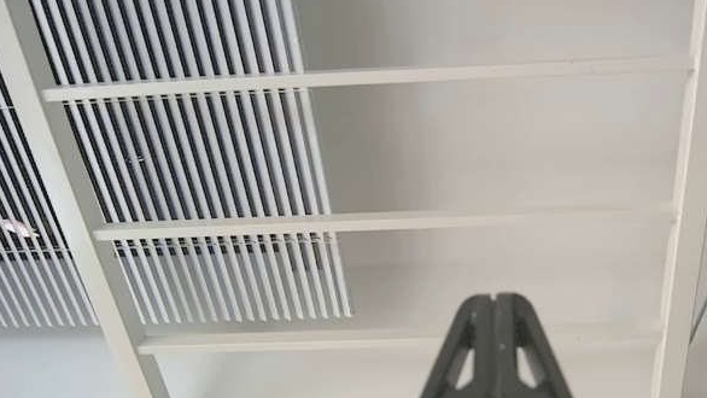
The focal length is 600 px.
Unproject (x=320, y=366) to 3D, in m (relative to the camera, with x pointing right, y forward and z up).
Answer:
(-0.057, 1.045, -0.294)

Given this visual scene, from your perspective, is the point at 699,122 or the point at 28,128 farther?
the point at 28,128

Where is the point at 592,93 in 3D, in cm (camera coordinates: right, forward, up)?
(37.8, 90.7, 17.0)

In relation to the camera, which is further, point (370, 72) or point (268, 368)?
point (268, 368)

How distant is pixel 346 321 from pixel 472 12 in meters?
0.543

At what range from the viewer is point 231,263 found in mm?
941

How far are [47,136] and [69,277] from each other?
386mm

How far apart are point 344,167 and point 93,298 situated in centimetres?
42.7

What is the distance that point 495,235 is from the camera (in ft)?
3.336

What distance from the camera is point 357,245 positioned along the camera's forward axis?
1.075 meters

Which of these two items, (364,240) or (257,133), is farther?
(364,240)

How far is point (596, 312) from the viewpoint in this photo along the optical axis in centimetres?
101.2

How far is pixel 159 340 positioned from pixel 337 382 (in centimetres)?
28.9

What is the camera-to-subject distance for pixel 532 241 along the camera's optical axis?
3.290 ft

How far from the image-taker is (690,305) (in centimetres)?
74.3

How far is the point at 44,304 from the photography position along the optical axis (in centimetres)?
118.9

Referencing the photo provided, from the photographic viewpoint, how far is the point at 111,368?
3.762 feet

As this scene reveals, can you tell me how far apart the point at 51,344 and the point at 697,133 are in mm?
1157

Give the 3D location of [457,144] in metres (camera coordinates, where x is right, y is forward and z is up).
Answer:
(0.176, 0.993, 0.091)

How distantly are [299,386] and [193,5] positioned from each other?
616 millimetres

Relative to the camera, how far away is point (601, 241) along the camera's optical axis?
97.3 cm
